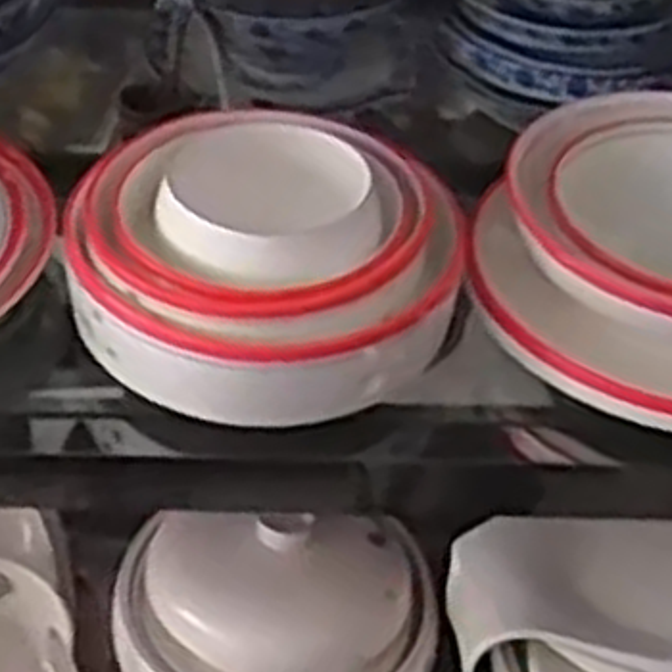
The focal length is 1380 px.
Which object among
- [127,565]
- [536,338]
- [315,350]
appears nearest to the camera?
[315,350]

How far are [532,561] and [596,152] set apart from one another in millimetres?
300

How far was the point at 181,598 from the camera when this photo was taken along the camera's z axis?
1023 mm

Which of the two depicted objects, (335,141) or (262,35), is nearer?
(335,141)

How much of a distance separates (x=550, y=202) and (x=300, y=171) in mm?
169

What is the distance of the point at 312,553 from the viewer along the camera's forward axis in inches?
41.17

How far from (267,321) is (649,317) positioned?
0.23m

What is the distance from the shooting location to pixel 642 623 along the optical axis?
1024 mm

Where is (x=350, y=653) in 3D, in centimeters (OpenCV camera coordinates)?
(1.0, 23.1, 103.7)

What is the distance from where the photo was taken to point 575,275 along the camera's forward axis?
857 millimetres

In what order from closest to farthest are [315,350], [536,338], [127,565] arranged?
[315,350] < [536,338] < [127,565]

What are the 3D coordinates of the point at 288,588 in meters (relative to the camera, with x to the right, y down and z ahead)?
(-0.035, 0.185, 1.040)

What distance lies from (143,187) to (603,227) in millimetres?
302

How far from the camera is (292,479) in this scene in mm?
888

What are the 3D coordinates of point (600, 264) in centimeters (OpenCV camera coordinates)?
(16.0, -4.4, 84.6)

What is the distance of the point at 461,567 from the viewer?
3.401ft

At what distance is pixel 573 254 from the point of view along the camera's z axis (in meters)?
0.85

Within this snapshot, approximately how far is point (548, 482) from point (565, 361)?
0.275 ft

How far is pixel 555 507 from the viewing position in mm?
916

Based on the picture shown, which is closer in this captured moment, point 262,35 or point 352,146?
point 352,146

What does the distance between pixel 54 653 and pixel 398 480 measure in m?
0.32

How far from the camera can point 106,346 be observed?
2.777ft

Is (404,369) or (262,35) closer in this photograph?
(404,369)
